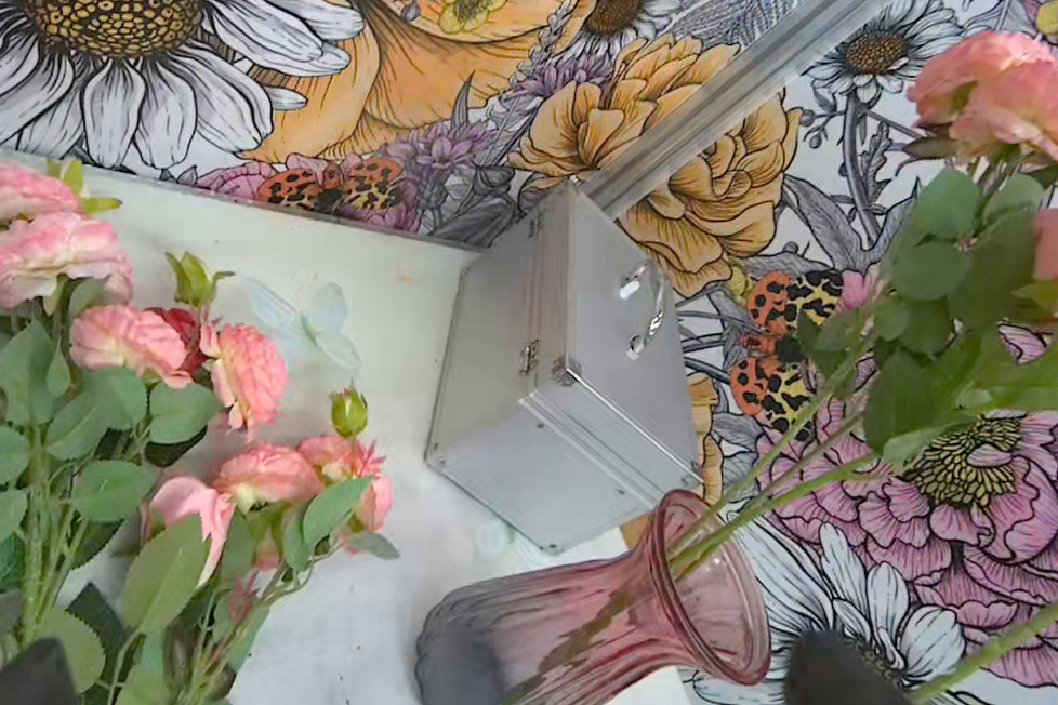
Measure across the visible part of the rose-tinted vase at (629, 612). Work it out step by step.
True size ≈ 22.9 cm
Endpoints: (417, 677), (754, 575)
Size in the image = sqrt((754 - 417)^2 + (677 - 575)^2) = 352 px
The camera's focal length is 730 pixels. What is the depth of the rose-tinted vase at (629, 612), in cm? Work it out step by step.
Distance = focal length * true size / size in the image = 730 * 22.9 / 352 = 47.5 cm
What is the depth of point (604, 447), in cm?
56.8
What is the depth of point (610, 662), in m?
0.422
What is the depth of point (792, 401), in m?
0.715
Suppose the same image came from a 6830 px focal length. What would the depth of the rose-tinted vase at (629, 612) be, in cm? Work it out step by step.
Distance = focal length * true size / size in the image = 6830 * 22.9 / 352 = 444.3 cm
